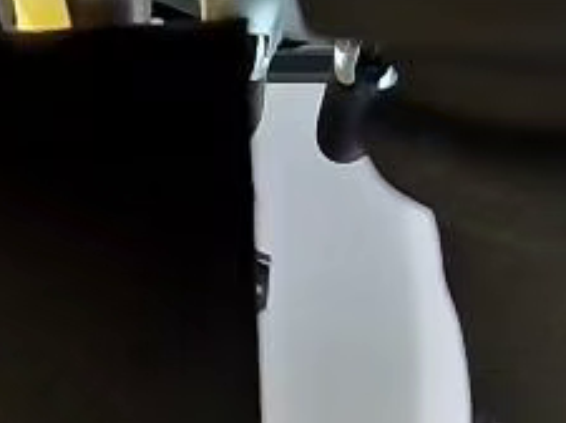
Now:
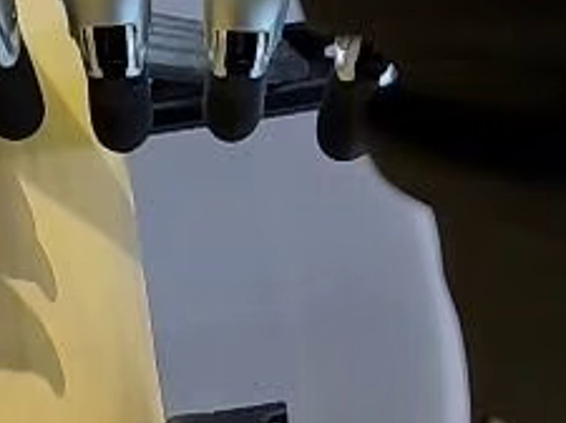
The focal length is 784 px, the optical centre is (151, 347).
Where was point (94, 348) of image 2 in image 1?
out of view
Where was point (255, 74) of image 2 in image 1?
on the gripper
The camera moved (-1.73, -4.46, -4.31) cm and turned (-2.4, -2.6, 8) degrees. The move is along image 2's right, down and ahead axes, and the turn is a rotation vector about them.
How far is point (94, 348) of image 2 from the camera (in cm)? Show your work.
Match in image 1: out of view, so can't triangulate
Estimated depth ≈ 20.2 cm
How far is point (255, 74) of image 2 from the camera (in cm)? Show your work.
Match in image 1: it moves with the camera, so can't triangulate
Estimated depth ≈ 18.1 cm
